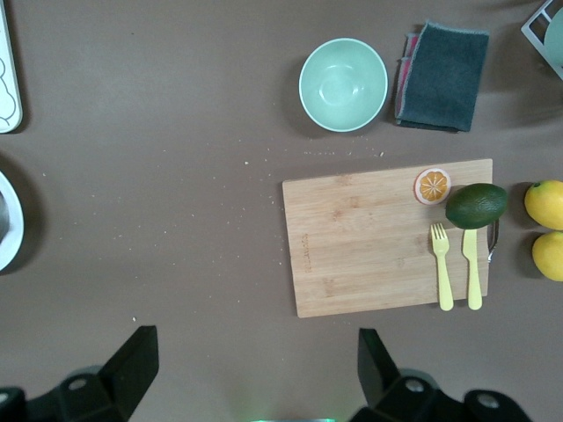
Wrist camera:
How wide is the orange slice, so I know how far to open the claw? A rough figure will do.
2 in
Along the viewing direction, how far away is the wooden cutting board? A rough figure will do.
21 in
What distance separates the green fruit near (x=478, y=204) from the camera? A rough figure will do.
19 in
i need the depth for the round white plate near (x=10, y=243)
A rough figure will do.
21 in
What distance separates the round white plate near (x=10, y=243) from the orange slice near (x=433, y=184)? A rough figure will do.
26 in
